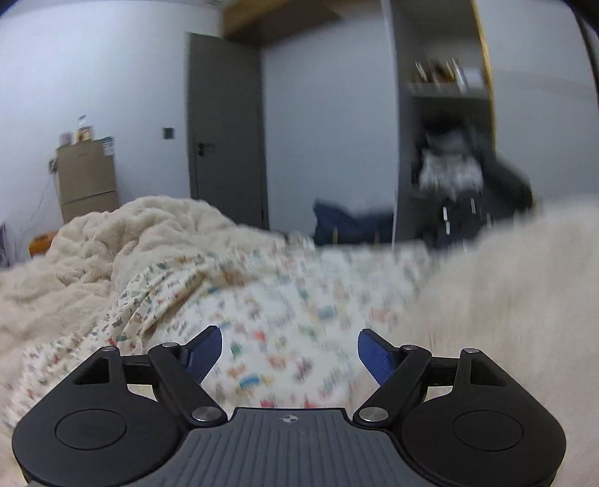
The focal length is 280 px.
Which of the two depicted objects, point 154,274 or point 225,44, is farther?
point 225,44

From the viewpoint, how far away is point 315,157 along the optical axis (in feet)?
7.086

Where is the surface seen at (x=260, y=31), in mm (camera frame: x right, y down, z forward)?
(-261, -2017, 1784)

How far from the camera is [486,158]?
40.01 inches

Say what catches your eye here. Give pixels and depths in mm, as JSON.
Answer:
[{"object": "dark blue cushion", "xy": [347, 224], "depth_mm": 1601}, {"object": "grey door", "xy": [224, 127], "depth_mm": 2179}, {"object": "fluffy cream blanket", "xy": [75, 262], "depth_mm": 696}, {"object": "brown cabinet", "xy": [87, 180], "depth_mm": 1264}]

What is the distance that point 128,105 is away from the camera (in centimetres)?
158.6

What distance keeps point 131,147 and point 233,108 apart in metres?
0.962

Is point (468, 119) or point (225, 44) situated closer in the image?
point (468, 119)

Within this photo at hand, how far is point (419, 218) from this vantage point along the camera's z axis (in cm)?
139.2

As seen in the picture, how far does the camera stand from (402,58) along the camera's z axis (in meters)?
1.021

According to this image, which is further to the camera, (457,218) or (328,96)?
(328,96)

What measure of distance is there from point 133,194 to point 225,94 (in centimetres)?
115.8

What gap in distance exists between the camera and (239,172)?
2.422 m

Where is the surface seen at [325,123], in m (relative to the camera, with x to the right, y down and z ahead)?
(0.271, -1.117, 1.991)

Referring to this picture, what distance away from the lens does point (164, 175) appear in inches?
78.16

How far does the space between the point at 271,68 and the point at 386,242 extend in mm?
1975

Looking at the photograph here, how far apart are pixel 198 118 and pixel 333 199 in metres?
1.305

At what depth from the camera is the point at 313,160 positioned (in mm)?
2184
